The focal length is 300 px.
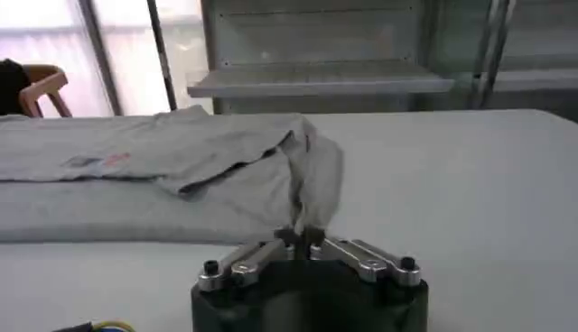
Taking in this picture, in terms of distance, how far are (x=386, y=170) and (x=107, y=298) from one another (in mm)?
275

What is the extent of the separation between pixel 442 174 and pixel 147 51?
169.9 cm

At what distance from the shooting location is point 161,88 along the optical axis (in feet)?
5.462

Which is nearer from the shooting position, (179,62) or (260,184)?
(260,184)

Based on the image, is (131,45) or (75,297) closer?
(75,297)

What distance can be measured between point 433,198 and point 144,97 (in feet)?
5.861

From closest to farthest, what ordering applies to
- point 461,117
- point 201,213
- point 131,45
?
1. point 201,213
2. point 461,117
3. point 131,45

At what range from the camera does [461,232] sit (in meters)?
0.234

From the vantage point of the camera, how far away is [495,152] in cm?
35.8

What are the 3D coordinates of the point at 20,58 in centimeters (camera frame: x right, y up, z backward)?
(-154.3, 64.4, -168.2)

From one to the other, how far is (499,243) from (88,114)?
214.5 centimetres

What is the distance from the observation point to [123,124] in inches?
19.44

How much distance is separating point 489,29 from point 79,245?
1.025 metres

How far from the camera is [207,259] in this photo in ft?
0.719

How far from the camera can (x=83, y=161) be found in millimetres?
370

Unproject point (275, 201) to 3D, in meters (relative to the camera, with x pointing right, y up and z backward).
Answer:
(-0.015, -0.027, -0.273)

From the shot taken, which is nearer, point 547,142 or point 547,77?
point 547,142

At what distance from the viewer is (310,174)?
322 mm

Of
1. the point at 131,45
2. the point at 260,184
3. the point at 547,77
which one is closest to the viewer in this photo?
the point at 260,184

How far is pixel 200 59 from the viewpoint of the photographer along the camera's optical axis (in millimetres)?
1545

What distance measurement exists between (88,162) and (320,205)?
0.295m

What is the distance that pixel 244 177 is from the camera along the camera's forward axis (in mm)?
315

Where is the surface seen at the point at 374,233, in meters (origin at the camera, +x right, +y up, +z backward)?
(0.065, -0.049, -0.237)
